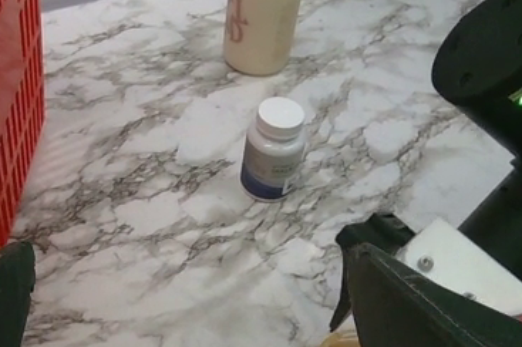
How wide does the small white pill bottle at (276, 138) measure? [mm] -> Maybe 50 millimeters.
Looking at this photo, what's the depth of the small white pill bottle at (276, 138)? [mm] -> The depth is 454 millimeters.
